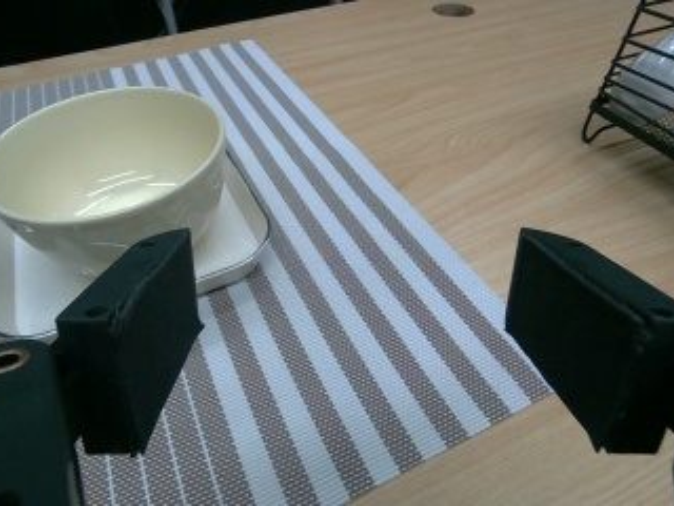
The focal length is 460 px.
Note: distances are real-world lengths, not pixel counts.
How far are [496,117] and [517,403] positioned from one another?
251 mm

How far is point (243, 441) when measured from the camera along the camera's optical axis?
19.1 centimetres

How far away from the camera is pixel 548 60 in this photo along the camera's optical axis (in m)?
0.450

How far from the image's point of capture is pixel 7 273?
247 millimetres

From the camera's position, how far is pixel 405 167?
0.327 metres

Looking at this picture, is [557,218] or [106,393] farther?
[557,218]

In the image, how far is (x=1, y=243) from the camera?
260 millimetres

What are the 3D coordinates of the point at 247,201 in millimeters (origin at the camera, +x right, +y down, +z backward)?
(-56, -32, -282)

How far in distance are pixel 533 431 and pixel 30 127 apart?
0.296 m

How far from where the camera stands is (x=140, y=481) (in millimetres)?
179

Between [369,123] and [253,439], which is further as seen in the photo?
[369,123]

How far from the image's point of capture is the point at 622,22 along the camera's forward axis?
517 millimetres

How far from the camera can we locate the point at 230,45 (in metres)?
0.483

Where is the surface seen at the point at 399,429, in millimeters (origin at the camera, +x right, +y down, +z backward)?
(26, 75, -196)

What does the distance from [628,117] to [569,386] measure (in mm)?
297

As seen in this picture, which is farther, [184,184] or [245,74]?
[245,74]

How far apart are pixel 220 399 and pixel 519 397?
0.439 feet

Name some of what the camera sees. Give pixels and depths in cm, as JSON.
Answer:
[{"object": "white square plate", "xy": [234, 235], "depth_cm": 27.4}, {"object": "cream bowl", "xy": [104, 171], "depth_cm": 27.6}]
